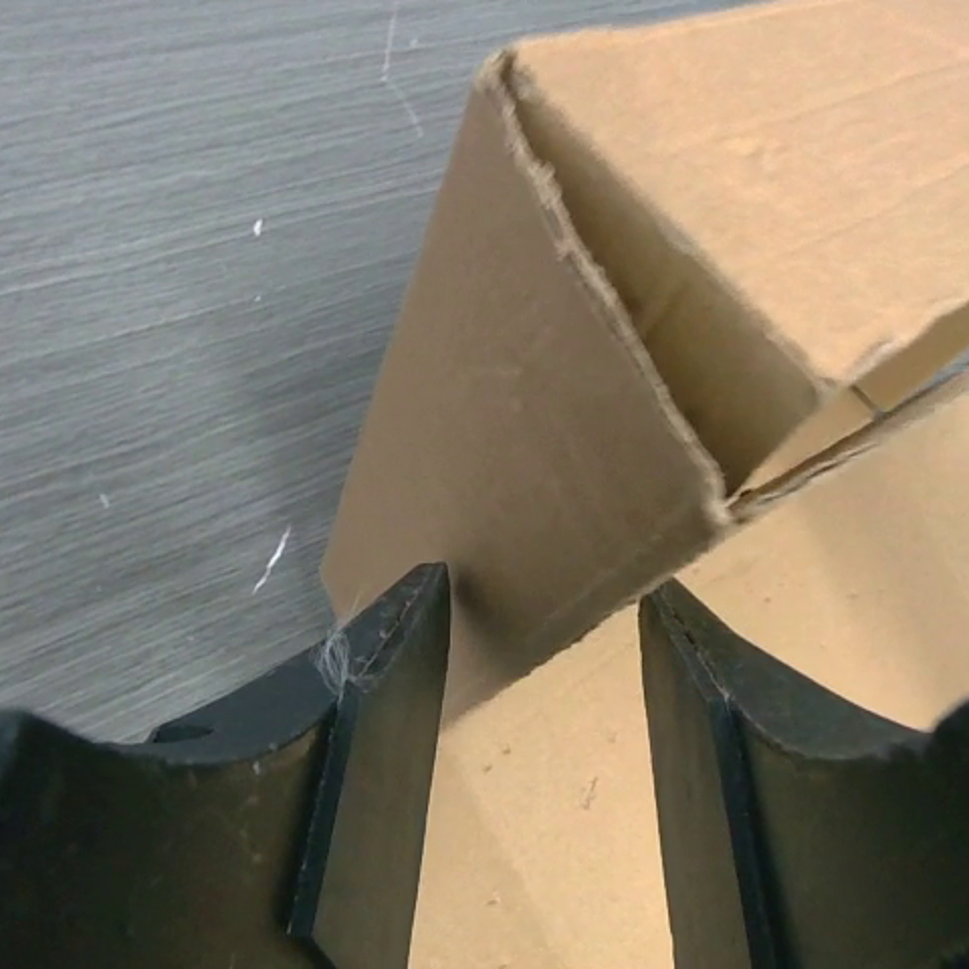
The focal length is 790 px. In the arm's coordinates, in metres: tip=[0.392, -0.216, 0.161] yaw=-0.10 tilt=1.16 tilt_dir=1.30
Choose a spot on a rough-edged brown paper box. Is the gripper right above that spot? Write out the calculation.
Rough-edged brown paper box: at (719, 233)
Going straight down, the gripper lands at: (536, 578)
Offset right in the image ≈ 0.000 m
Offset up in the image ≈ 0.034 m
Image right, in the arm's axes = (cos(yaw), sin(yaw)) = (cos(-0.10), sin(-0.10)) = (0.995, -0.100)
Image up, in the arm's axes = (-sin(yaw), cos(yaw)) = (0.100, 0.995)
Move = offset right · image right + offset up · image up = 0.000 · (0.995, -0.100) + 0.034 · (0.100, 0.995) = (0.003, 0.034) m
Goal = tip + move = (0.392, -0.216) + (0.003, 0.034) = (0.395, -0.182) m
Length of the move = √(0.003² + 0.034²) = 0.034 m
Lined up (within 0.02 m)? 0.034 ≥ 0.02, so no
